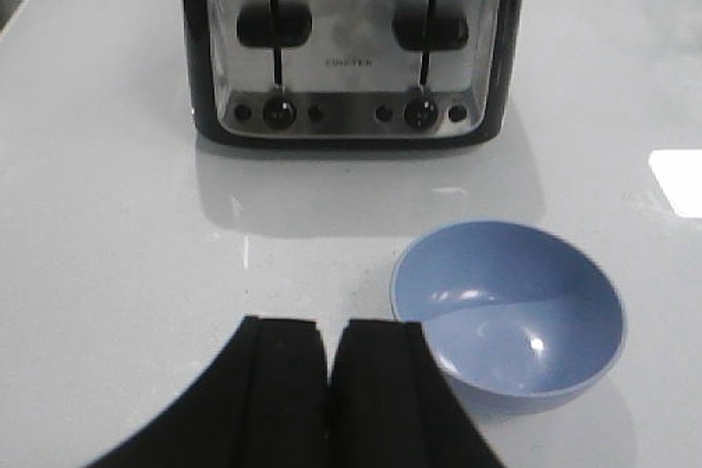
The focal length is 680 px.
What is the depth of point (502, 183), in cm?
56.5
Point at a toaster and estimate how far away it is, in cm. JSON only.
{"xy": [346, 28], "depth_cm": 51.2}
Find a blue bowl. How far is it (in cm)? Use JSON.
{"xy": [518, 314], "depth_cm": 45.5}
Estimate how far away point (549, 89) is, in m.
0.669
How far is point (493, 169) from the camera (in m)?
0.579
